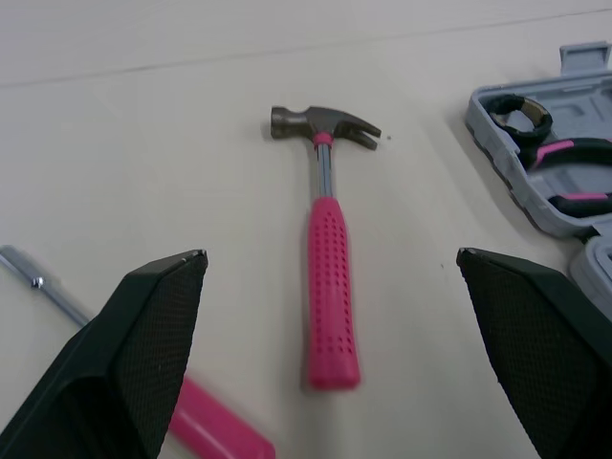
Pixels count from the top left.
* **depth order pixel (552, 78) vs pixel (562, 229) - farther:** pixel (552, 78)
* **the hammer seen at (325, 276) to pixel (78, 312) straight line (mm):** 120
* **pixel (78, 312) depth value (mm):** 181
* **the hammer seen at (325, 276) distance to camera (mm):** 186
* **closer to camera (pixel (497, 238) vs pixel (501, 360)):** pixel (501, 360)
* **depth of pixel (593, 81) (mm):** 274
